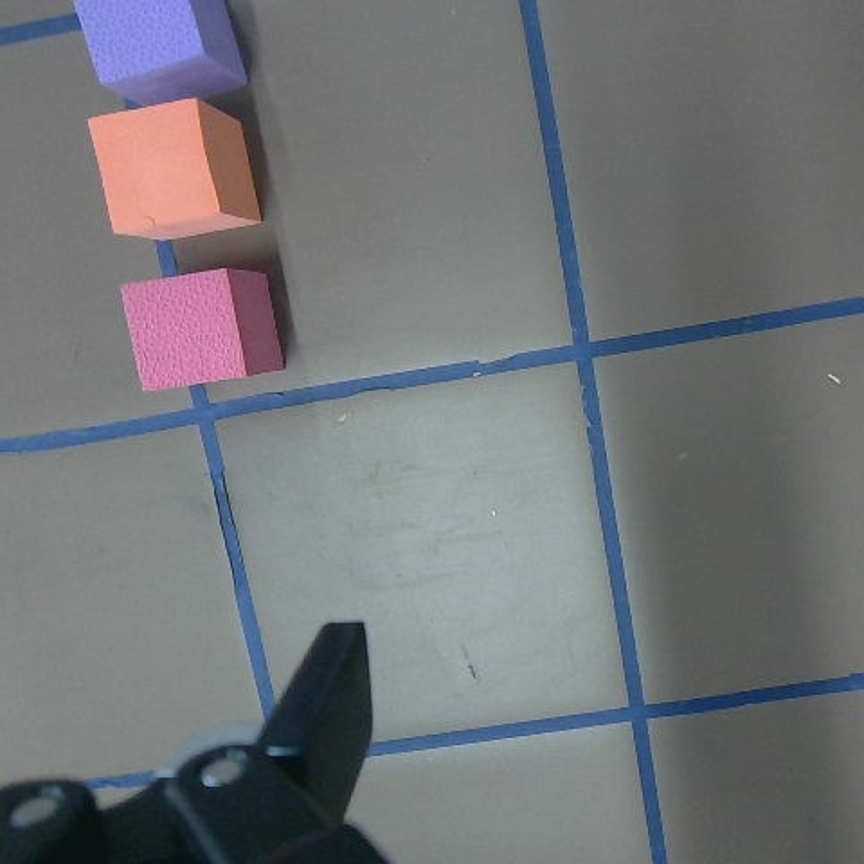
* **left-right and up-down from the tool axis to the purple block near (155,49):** 23 cm left; 17 cm up.
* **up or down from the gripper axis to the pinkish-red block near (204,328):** Up.
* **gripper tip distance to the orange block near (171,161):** 40 cm.
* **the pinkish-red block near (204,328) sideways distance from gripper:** 21 cm left.
